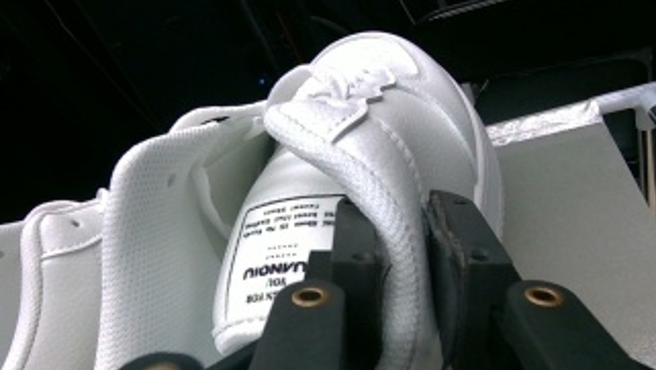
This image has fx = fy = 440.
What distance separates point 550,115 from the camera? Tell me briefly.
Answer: 27.0 centimetres from the camera.
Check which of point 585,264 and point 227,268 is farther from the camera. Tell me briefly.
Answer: Point 585,264, by depth.
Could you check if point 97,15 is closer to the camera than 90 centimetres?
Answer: No
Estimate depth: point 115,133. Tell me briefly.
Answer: 149.3 centimetres or so.
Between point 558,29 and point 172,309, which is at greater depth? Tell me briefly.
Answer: Looks like point 558,29.
